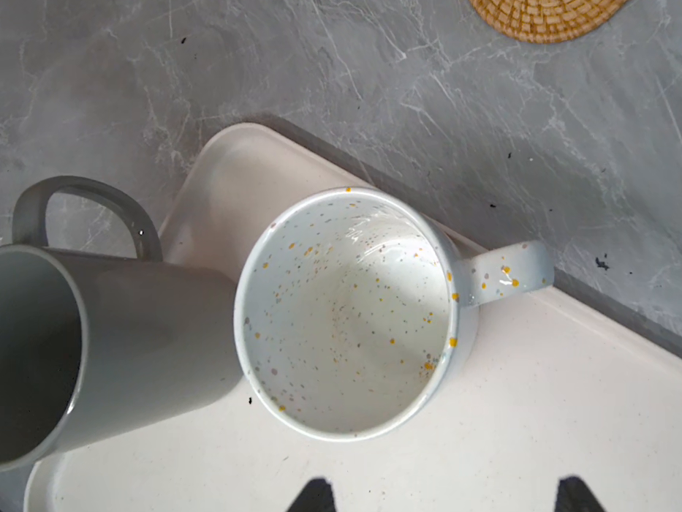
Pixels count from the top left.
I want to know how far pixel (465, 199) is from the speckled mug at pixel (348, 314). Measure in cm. Around 9.0 centimeters, point to point.
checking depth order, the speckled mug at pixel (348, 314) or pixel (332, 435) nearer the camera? Pixel (332, 435) sits closer.
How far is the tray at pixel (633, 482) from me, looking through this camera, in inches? Around 8.8 inches.
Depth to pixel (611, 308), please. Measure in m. Close to 0.237 meters.
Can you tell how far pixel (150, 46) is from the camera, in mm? 370 millimeters.
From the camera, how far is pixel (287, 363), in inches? Approximately 8.7 inches.
